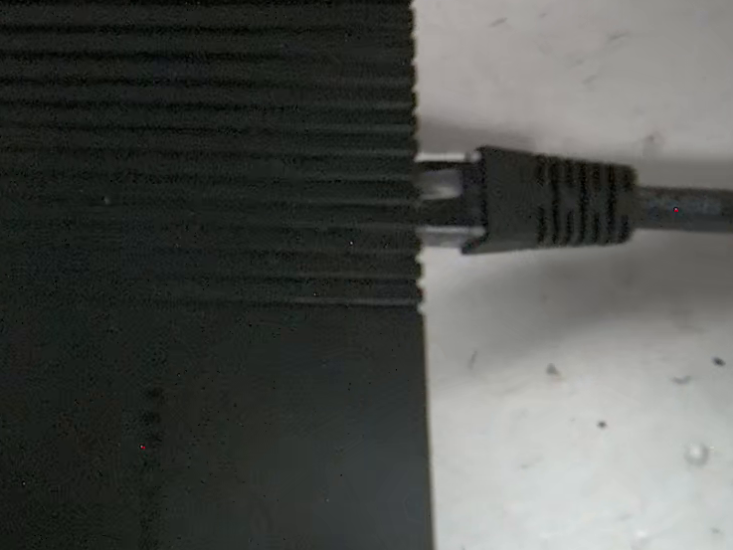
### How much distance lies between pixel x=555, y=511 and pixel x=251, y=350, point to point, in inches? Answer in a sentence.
The direct distance between pixel x=555, y=511 and pixel x=251, y=350 works out to 2.5 in.

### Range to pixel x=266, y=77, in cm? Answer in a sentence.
Measured from the camera, pixel x=266, y=77 is 9.0 cm away.

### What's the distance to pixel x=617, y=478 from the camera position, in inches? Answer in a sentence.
The estimated depth of pixel x=617, y=478 from the camera is 4.9 in.

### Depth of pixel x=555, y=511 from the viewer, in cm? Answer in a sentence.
In camera coordinates, pixel x=555, y=511 has a depth of 12.1 cm.

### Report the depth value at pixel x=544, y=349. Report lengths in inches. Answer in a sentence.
Along the camera's viewing axis, pixel x=544, y=349 is 4.9 in out.

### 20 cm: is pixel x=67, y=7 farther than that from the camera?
no

